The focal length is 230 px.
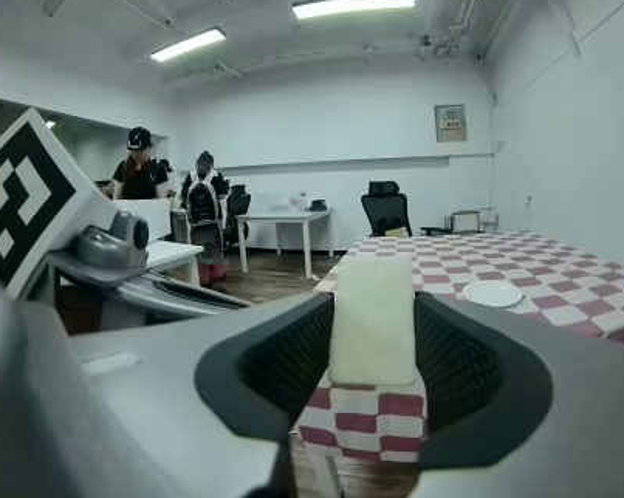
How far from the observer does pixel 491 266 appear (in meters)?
0.659

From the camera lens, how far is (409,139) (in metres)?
2.764

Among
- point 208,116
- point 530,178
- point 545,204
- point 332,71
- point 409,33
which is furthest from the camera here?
point 208,116

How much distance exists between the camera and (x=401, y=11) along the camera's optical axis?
171.6 cm

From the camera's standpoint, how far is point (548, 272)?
50.1cm

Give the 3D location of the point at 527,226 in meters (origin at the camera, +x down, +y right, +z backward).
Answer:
(-0.102, 2.304, -1.877)

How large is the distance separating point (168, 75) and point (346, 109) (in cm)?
355.5

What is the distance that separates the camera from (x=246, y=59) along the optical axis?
291.0 centimetres

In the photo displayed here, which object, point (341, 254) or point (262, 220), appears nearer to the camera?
point (262, 220)

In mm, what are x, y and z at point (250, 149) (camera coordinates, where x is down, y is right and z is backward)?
(-1560, -1068, -3637)

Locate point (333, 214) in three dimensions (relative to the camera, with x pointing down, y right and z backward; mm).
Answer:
(-514, 314, -3501)

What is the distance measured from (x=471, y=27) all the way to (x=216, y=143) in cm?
435.8

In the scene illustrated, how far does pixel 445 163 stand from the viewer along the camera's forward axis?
2729 mm

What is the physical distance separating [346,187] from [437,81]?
2.113 meters

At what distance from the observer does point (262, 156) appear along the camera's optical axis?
358.8 centimetres

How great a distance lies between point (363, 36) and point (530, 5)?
2.135 metres

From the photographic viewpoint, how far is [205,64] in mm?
3217

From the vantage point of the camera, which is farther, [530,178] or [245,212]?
[245,212]

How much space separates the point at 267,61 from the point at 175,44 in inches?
51.88

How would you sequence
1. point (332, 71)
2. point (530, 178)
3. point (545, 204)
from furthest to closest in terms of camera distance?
point (332, 71) → point (530, 178) → point (545, 204)

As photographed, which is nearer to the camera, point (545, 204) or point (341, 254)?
point (545, 204)

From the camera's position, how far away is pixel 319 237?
3.642 meters

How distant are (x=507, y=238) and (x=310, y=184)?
294.7 cm
